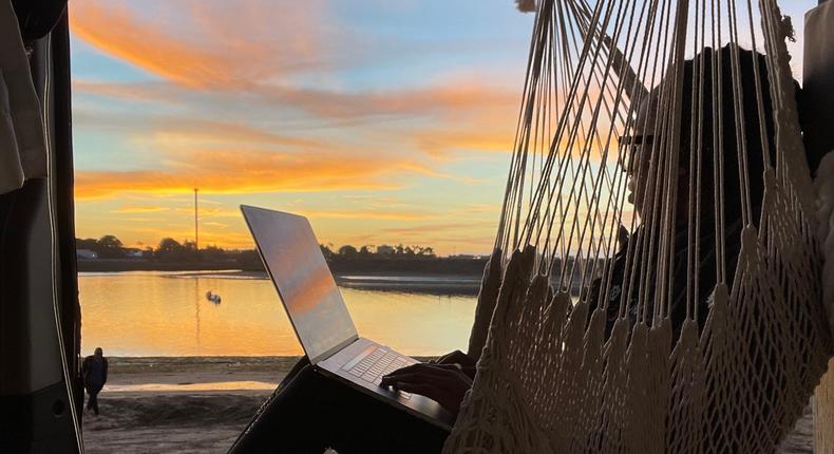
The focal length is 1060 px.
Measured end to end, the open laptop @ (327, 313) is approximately 1.4 ft.
